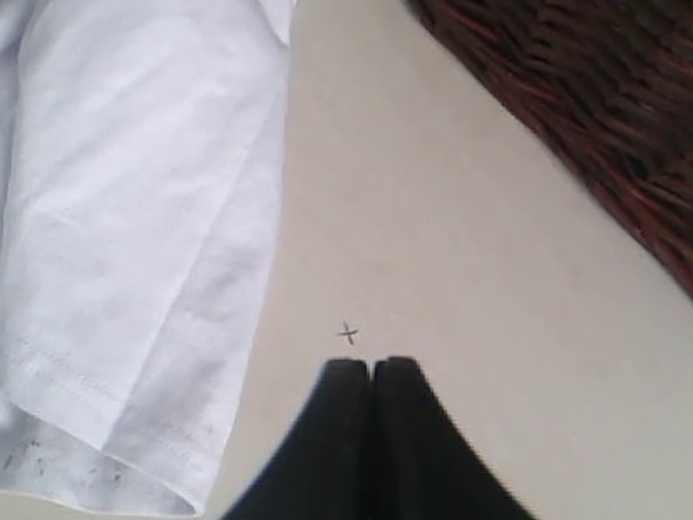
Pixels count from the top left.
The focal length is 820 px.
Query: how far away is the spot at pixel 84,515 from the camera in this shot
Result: around 0.337 m
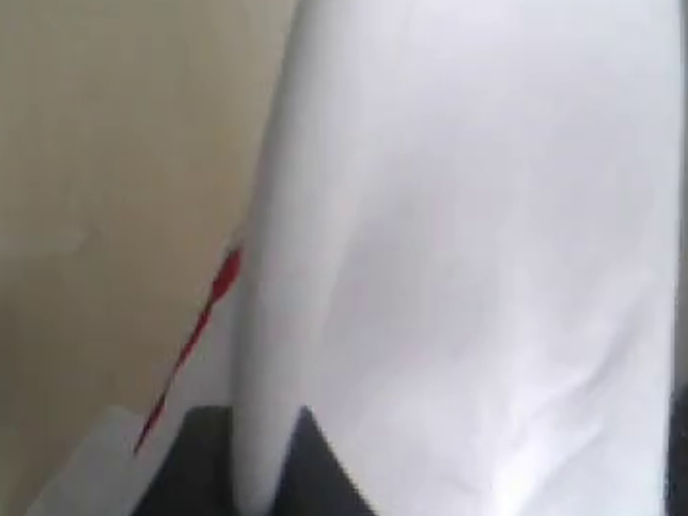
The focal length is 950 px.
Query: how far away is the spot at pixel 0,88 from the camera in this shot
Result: around 0.614 m
